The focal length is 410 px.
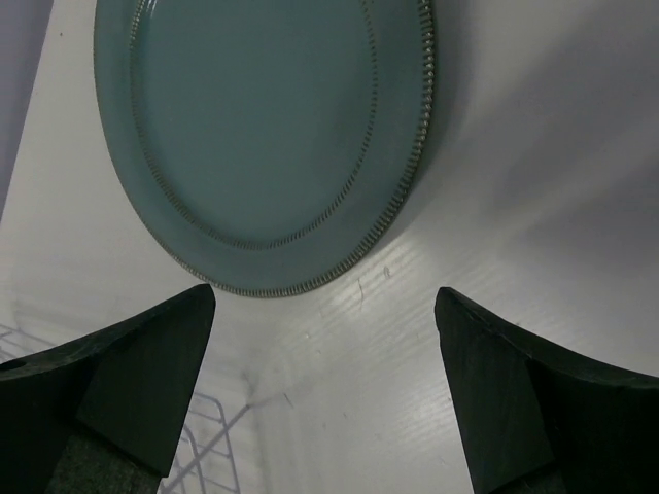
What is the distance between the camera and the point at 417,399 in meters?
0.214

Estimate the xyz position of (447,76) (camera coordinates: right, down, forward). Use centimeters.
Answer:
(4.6, -7.1, 16.9)

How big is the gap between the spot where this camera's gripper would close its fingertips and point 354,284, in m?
0.069

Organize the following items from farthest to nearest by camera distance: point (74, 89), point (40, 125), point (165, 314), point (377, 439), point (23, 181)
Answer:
point (23, 181)
point (40, 125)
point (74, 89)
point (377, 439)
point (165, 314)

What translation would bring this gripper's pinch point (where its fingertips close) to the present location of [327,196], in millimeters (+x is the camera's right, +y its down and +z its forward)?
(0, -44, 60)

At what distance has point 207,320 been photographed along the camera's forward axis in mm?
143

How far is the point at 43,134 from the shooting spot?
1.095ft

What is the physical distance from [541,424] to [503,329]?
31 mm

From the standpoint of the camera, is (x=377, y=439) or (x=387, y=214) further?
(x=377, y=439)

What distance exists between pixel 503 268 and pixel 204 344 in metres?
0.126

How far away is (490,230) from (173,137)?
0.649ft

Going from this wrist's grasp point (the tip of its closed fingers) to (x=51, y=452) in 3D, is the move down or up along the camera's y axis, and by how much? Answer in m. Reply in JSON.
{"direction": "down", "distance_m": 0.017}

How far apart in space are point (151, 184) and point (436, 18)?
200 millimetres

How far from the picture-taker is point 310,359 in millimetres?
246

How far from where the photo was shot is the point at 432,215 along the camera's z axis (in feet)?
0.611

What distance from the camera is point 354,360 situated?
229 millimetres

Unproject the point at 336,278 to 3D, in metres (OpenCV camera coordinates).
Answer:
(-0.001, 0.018, 0.219)

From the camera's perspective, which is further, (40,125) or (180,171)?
(40,125)

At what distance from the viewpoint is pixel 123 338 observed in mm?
93

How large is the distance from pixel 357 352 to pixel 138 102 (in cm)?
20.7

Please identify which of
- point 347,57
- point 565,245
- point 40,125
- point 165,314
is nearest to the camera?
point 165,314

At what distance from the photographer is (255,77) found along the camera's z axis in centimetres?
21.3

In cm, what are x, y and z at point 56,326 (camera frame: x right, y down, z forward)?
(-29.1, 8.4, 41.2)

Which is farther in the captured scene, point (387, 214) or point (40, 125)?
point (40, 125)

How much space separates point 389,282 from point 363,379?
6.3 cm

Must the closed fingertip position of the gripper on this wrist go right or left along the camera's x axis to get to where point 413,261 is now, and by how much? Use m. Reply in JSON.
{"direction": "right", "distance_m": 0.042}

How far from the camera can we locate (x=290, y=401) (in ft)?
0.866
